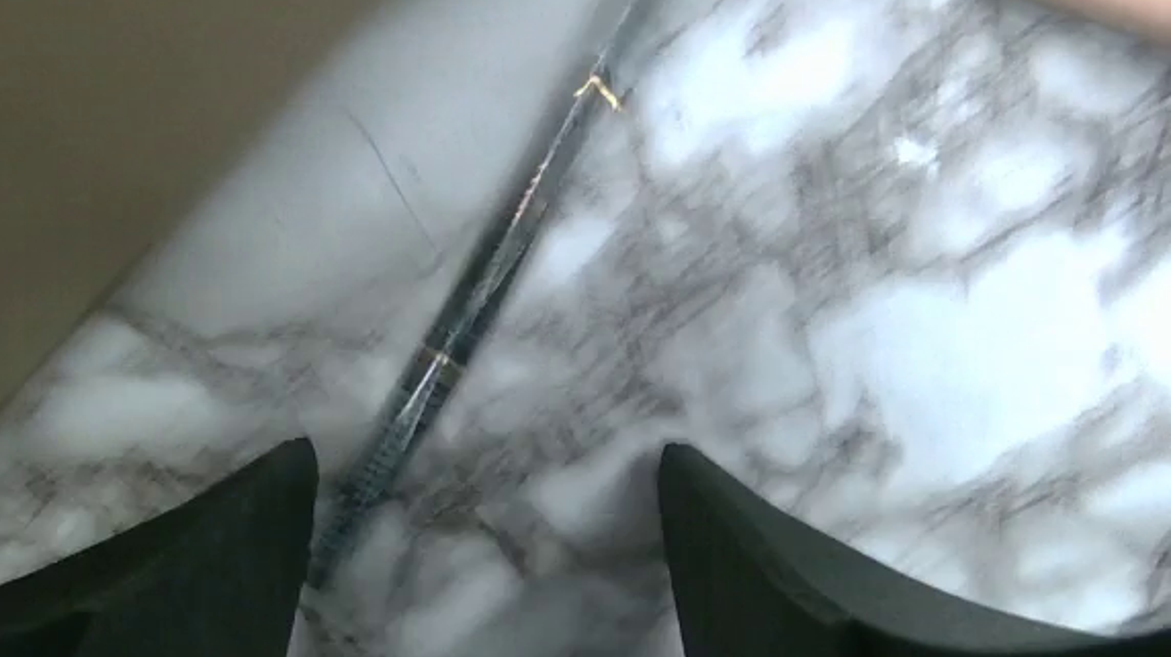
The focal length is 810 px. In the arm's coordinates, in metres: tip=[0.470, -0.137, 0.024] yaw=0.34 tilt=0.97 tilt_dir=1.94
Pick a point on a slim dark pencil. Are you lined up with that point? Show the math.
Slim dark pencil: at (486, 269)
Where the gripper would land, going straight down: (488, 460)
Offset right in the picture ≈ -0.001 m
Offset up in the picture ≈ 0.037 m
Picture right, in the arm's axes = (cos(yaw), sin(yaw)) = (cos(0.34), sin(0.34)) = (0.943, 0.333)
Picture up, in the arm's axes = (-sin(yaw), cos(yaw)) = (-0.333, 0.943)
Move = offset right · picture right + offset up · picture up = -0.001 · (0.943, 0.333) + 0.037 · (-0.333, 0.943) = (-0.013, 0.035) m
Goal = tip + move = (0.470, -0.137) + (-0.013, 0.035) = (0.457, -0.102) m
Distance to move = √((-0.013)² + 0.035²) = 0.037 m
Lined up (within 0.02 m)? 0.037 ≥ 0.02, so no
